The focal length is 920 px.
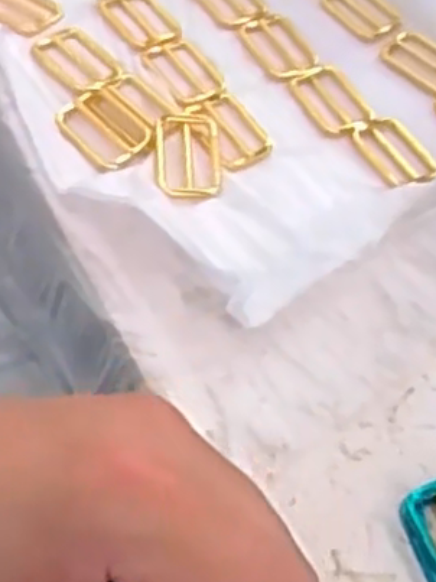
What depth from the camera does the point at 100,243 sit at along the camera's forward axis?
40.1 centimetres

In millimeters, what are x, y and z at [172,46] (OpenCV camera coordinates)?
(-24, -127, 469)

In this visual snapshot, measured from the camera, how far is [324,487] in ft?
1.17

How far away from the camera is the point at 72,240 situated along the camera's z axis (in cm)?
40.3

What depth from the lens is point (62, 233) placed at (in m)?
0.41

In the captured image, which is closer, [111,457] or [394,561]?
[111,457]

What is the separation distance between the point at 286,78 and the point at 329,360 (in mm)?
163

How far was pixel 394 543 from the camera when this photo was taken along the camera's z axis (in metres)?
0.35

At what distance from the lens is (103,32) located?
47.6 cm

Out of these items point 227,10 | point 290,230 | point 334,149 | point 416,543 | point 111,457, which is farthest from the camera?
point 227,10

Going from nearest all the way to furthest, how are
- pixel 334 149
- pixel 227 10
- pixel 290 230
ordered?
pixel 290 230
pixel 334 149
pixel 227 10

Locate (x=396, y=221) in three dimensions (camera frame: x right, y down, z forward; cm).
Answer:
(8.0, -3.1, 40.8)

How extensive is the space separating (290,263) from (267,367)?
46mm

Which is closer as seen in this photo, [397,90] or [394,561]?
[394,561]

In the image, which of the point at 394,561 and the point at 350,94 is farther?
the point at 350,94

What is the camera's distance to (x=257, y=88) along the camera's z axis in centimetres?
46.8

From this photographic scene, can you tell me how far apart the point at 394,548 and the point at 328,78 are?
9.39 inches

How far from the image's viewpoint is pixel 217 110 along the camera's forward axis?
447 millimetres

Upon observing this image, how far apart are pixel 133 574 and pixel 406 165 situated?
278mm

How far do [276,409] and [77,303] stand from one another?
0.326 feet

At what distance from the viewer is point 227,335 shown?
0.38 metres

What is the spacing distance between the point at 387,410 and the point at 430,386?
0.02m

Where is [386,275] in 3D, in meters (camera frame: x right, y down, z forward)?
(0.073, -0.007, 0.397)
